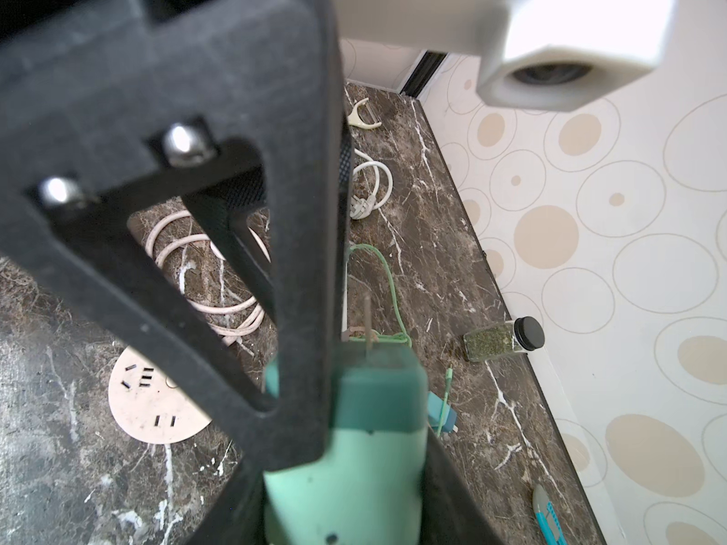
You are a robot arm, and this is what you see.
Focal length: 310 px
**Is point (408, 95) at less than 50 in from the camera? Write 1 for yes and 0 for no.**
1

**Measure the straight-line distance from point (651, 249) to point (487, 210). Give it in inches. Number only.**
10.2

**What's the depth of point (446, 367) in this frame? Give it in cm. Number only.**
47.5

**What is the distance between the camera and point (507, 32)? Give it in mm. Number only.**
69

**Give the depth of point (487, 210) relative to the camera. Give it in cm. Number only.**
64.9

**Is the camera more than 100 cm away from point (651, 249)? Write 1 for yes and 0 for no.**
0

